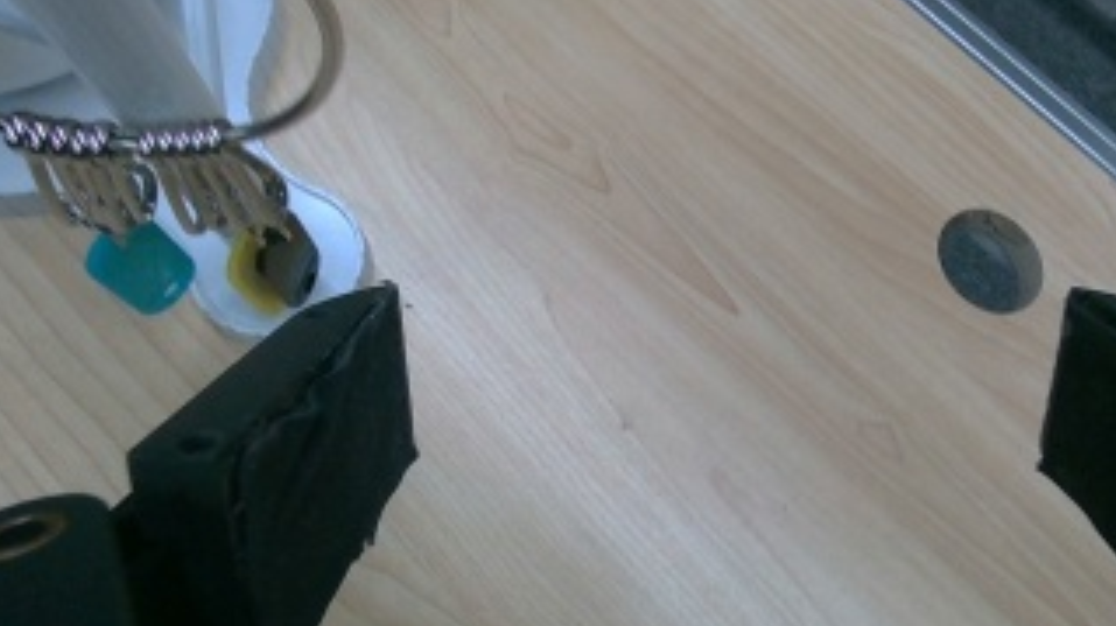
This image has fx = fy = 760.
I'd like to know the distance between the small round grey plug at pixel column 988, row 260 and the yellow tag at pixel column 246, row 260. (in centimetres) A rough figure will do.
29 cm.
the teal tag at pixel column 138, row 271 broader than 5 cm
No.
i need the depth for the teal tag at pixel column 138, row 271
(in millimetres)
205 mm.
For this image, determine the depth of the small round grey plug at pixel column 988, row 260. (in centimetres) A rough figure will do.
33 cm.
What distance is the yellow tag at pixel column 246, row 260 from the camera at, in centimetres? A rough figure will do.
24 cm.
